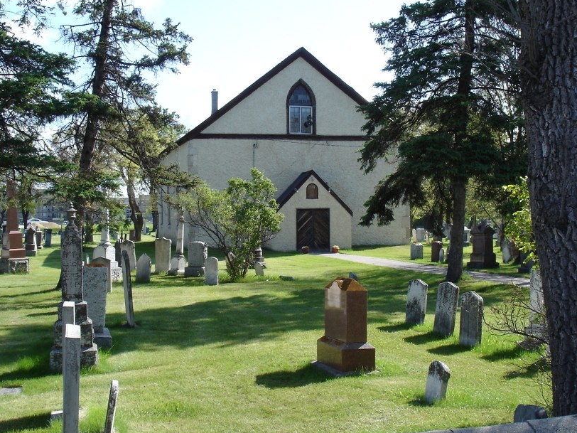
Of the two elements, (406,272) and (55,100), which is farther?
(406,272)

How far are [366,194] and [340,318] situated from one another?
2827cm

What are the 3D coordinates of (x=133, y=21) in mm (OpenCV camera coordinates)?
(-4478, -5640, 17618)

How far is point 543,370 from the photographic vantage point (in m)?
6.02

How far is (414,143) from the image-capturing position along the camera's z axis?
16.6 m

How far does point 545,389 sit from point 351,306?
100.0 inches

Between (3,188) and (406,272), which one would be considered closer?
(3,188)

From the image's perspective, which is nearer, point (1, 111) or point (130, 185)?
point (1, 111)

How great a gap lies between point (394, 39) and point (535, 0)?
46.6 feet

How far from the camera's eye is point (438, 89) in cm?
1787

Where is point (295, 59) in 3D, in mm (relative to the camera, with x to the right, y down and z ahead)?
(379, -8871, 34428)

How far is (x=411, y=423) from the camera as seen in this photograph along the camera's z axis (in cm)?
601

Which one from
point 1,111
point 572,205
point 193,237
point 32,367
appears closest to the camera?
point 572,205

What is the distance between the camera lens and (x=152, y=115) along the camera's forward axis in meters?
17.9

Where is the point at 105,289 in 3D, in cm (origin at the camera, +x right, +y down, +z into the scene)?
(-308, 122, 1020)

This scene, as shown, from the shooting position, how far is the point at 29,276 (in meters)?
21.8

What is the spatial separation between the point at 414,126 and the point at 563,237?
14.8 meters

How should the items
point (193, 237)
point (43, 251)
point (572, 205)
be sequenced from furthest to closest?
1. point (43, 251)
2. point (193, 237)
3. point (572, 205)

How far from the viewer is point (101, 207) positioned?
18.0 meters

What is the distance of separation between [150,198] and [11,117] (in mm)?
8474

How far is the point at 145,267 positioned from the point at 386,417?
48.8ft

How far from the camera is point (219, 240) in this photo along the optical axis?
69.4ft

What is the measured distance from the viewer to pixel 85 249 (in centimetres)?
3469
